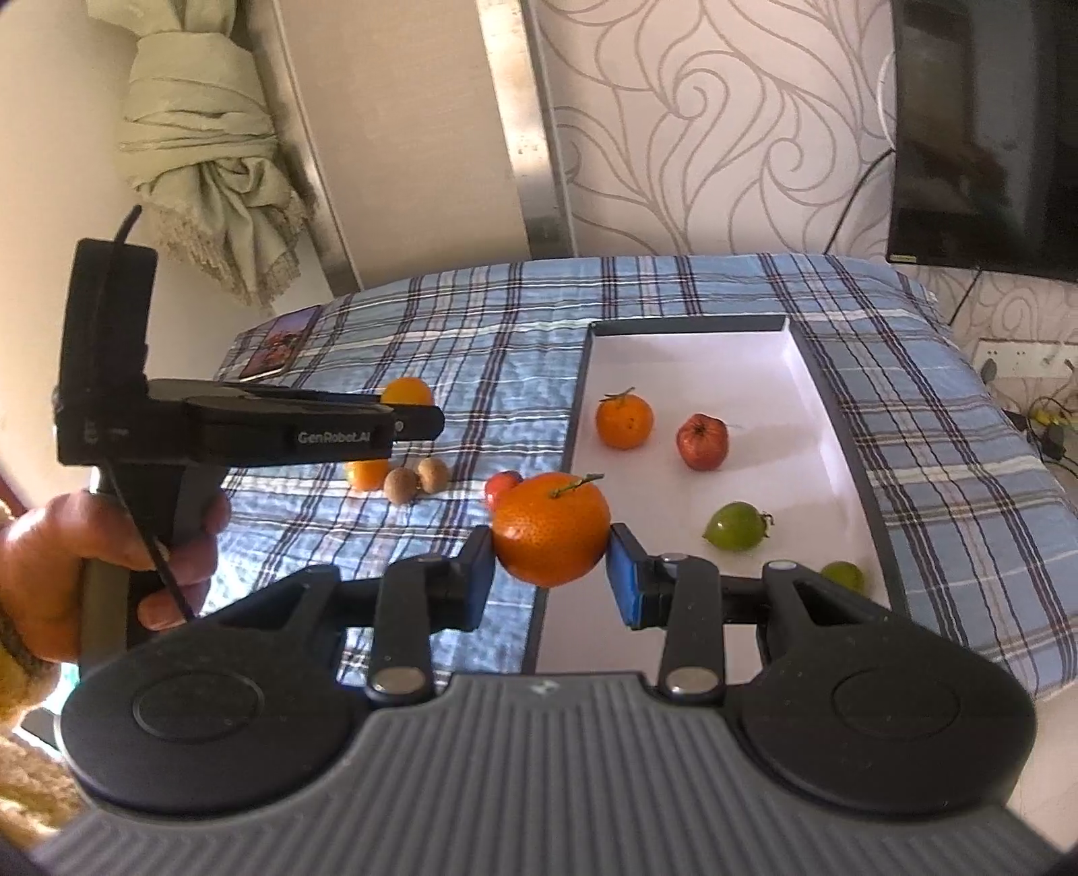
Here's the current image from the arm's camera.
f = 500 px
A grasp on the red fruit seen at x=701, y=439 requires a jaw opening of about 3 cm.
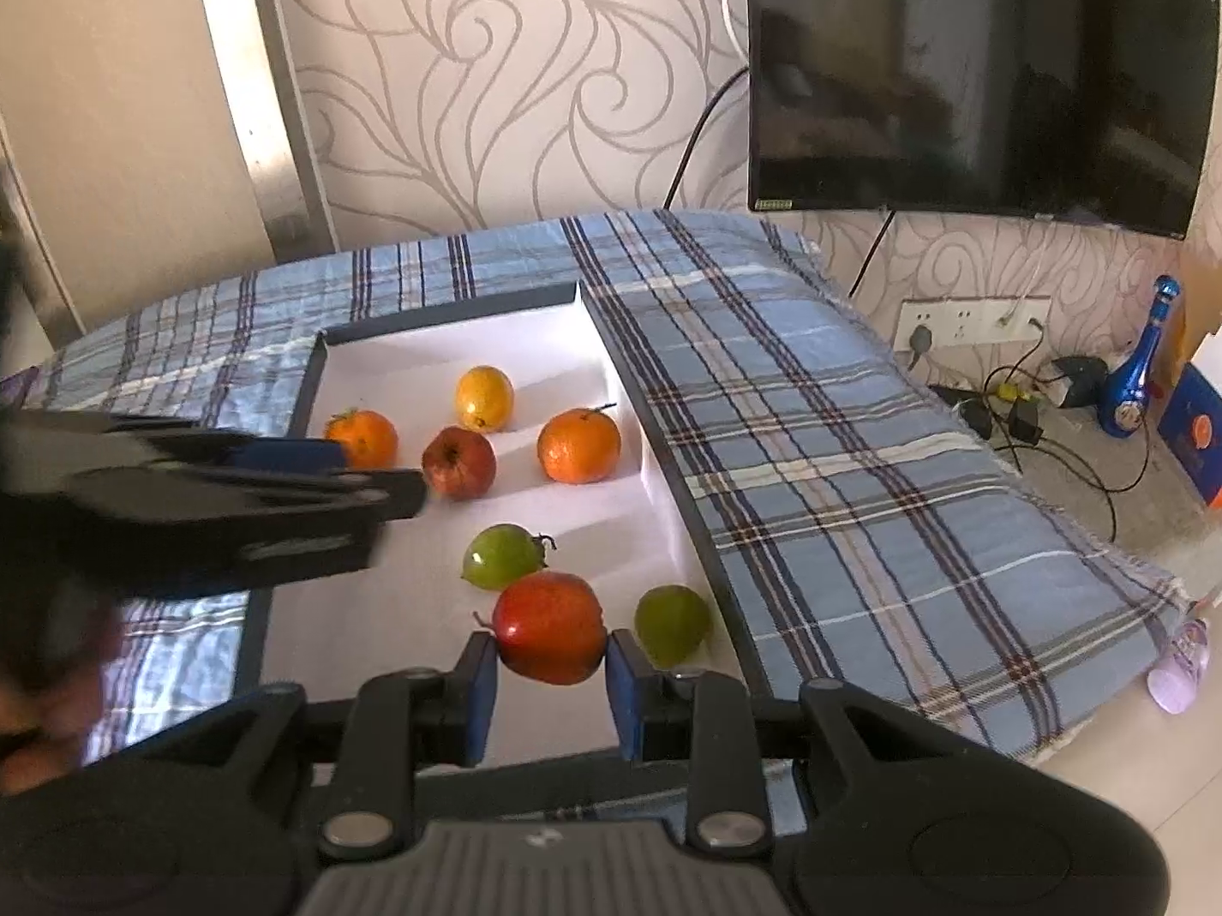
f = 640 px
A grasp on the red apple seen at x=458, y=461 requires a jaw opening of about 3 cm.
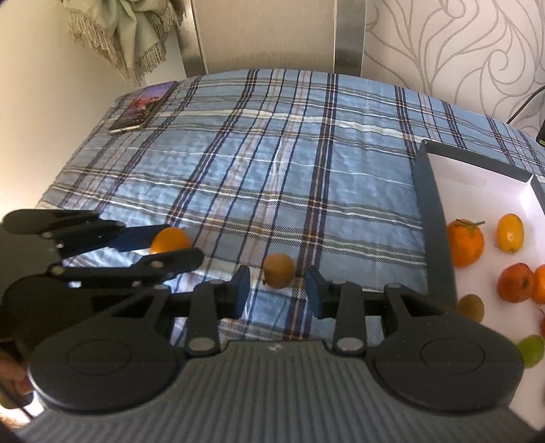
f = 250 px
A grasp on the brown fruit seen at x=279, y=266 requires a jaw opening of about 2 cm.
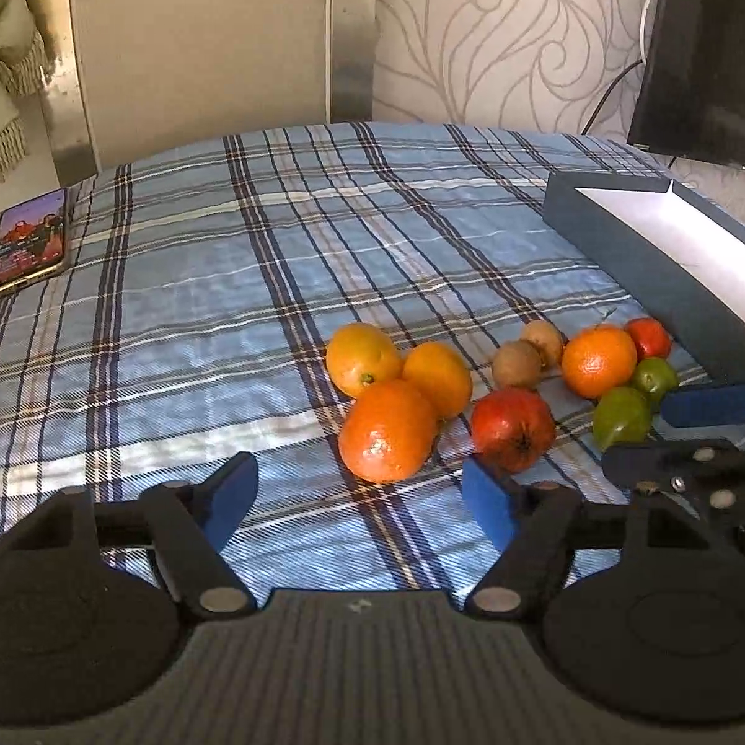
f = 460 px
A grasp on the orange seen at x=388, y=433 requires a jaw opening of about 3 cm.
